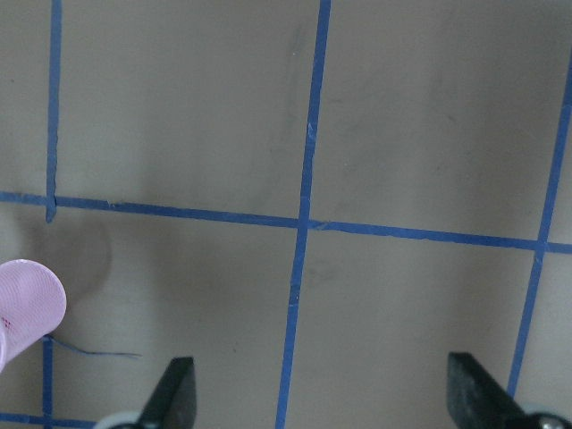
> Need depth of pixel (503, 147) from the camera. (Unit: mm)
396mm
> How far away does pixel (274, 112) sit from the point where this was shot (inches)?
15.3in
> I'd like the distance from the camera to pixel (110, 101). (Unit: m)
0.386m
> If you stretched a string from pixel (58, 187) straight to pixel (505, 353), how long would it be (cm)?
48.2cm
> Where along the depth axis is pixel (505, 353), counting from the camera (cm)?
43.1cm
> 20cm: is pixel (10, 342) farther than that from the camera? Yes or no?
yes
